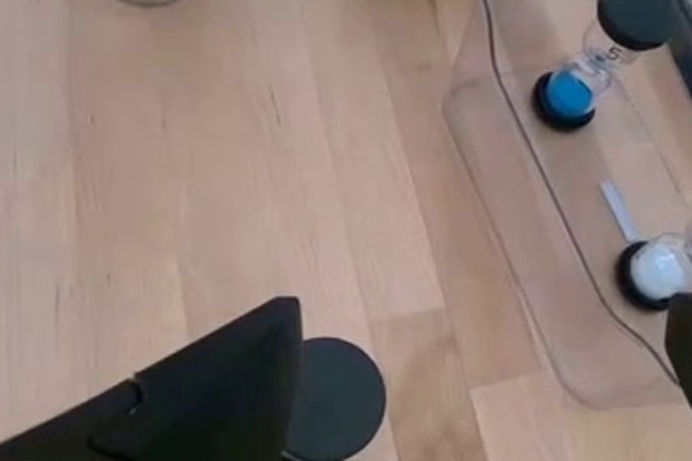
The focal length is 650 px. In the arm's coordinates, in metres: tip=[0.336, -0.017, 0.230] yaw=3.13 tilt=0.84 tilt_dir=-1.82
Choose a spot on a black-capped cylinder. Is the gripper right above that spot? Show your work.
Black-capped cylinder: at (325, 398)
Where the gripper would land: (361, 434)
Error right in the picture: about -0.014 m
Error up in the picture: about 0.013 m
Picture right, in the arm's axes = (cos(yaw), sin(yaw)) = (cos(3.13), sin(3.13)) = (-1.000, 0.012)
Picture up, in the arm's axes = (-sin(yaw), cos(yaw)) = (-0.012, -1.000)
Move = error right * picture right + error up * picture up = -0.014 * (-1.000, 0.012) + 0.013 * (-0.012, -1.000) = (0.014, -0.013) m
Goal = tip + move = (0.336, -0.017) + (0.014, -0.013) = (0.350, -0.030) m
Length of the move = sqrt(0.014^2 + (-0.013)^2) = 0.019 m
Lined up (within 0.02 m)? 0.019 < 0.02, so yes
